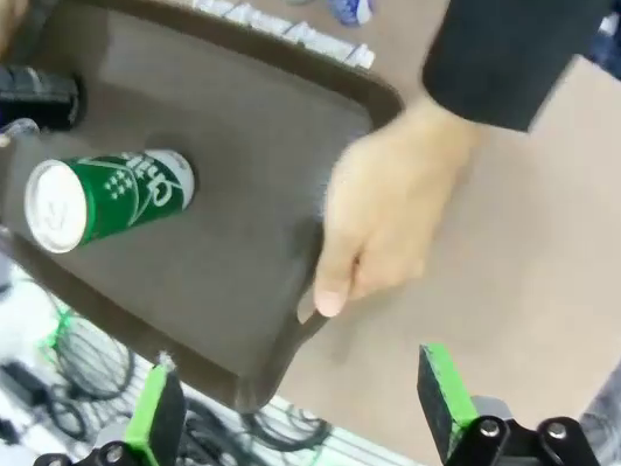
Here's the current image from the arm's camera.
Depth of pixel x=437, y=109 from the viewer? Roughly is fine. 225 mm.
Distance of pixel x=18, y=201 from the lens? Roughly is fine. 379 mm.
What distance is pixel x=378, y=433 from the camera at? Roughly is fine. 561 mm.
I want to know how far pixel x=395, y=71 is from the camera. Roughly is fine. 470 mm.
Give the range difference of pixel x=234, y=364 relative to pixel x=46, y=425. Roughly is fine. -545 mm.
